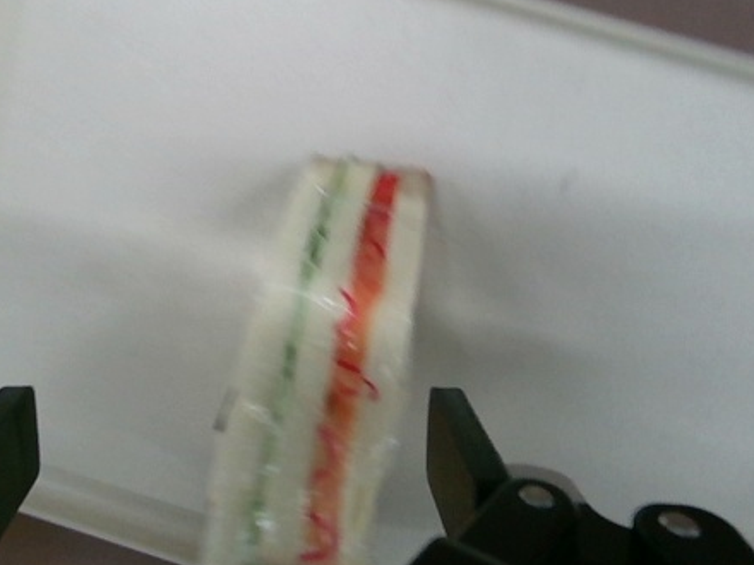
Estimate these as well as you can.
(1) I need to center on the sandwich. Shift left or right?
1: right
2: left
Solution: 1
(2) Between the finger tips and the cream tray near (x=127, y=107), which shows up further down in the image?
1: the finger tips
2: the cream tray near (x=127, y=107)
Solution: 1
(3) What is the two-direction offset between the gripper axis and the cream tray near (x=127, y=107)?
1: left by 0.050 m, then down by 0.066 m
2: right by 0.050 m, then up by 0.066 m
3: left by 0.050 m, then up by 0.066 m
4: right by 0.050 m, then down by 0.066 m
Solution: 3
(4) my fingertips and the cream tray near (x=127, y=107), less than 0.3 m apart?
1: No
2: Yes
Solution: 2
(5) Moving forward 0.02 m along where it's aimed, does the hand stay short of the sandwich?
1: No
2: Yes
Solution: 2
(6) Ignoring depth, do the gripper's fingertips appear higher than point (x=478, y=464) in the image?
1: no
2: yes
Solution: 2
